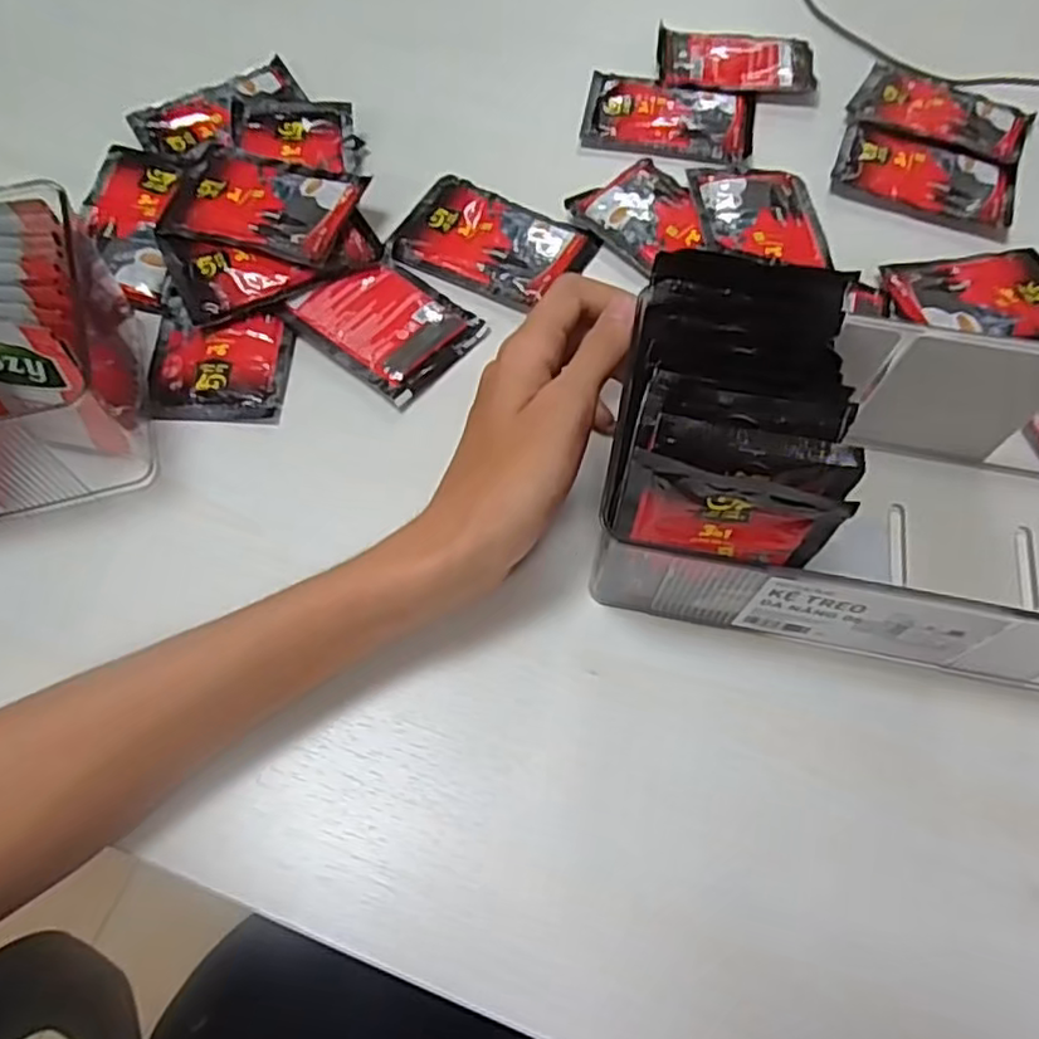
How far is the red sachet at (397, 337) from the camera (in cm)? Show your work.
Opposite edges: (281, 313), (487, 330)
Physical size ~ 10.4 cm
Size in pixels = sqrt((487 - 281)**2 + (330 - 313)**2) = 207 px
Focal length ~ 760 px
Depth = focal length * physical size / size in pixels = 760 * 10.4 / 207 = 38.2 cm
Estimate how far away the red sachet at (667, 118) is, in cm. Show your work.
Opposite edges: (584, 108), (753, 133)
Physical size ~ 10.2 cm
Size in pixels = sqrt((753 - 584)**2 + (133 - 108)**2) = 171 px
Depth = focal length * physical size / size in pixels = 760 * 10.2 / 171 = 45.3 cm
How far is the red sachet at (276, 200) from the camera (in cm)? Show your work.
Opposite edges: (177, 186), (345, 223)
Physical size ~ 9.2 cm
Size in pixels = sqrt((345 - 177)**2 + (223 - 186)**2) = 172 px
Depth = focal length * physical size / size in pixels = 760 * 9.2 / 172 = 40.7 cm
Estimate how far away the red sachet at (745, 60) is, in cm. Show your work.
Opposite edges: (655, 54), (814, 71)
Physical size ~ 10.0 cm
Size in pixels = sqrt((814 - 655)**2 + (71 - 54)**2) = 160 px
Depth = focal length * physical size / size in pixels = 760 * 10.0 / 160 = 47.5 cm
